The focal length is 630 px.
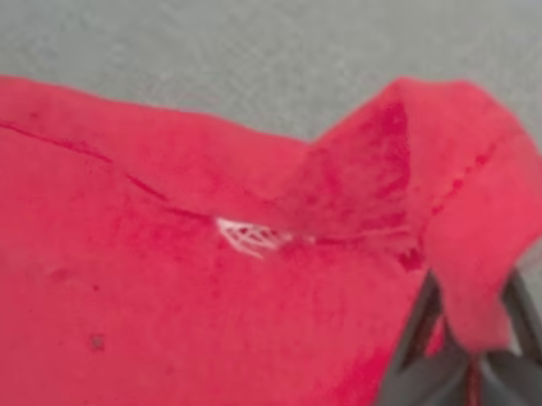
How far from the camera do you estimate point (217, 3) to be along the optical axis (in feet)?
0.999

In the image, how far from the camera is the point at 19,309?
226mm

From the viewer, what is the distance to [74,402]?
21.1 cm

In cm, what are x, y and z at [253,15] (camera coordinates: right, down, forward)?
(-0.6, -8.5, 30.0)

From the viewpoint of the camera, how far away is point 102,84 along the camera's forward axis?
0.291 metres

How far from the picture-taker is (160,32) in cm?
29.9

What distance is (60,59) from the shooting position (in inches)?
11.73

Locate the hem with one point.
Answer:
(467, 166)

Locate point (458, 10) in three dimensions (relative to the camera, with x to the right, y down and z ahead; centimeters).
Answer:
(8.9, -9.5, 29.7)

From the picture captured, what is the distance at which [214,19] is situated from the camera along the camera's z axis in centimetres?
30.1

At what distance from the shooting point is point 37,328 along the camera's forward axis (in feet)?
0.729

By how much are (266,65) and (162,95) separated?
4.4 cm
